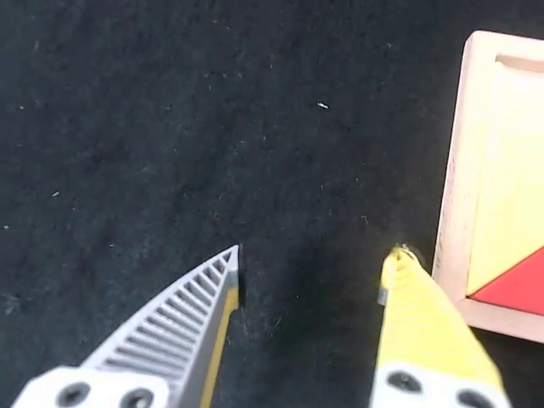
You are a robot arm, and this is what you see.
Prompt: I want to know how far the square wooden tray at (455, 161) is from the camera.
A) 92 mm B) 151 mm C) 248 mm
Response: B

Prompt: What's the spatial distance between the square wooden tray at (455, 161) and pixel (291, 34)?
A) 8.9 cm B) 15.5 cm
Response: A

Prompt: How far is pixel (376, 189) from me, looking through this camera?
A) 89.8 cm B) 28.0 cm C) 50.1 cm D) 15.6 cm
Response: D

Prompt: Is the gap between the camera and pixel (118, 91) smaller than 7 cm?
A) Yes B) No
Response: B

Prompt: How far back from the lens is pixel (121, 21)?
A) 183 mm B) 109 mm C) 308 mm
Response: A

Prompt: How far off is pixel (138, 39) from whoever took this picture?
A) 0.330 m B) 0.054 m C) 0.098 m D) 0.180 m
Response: D

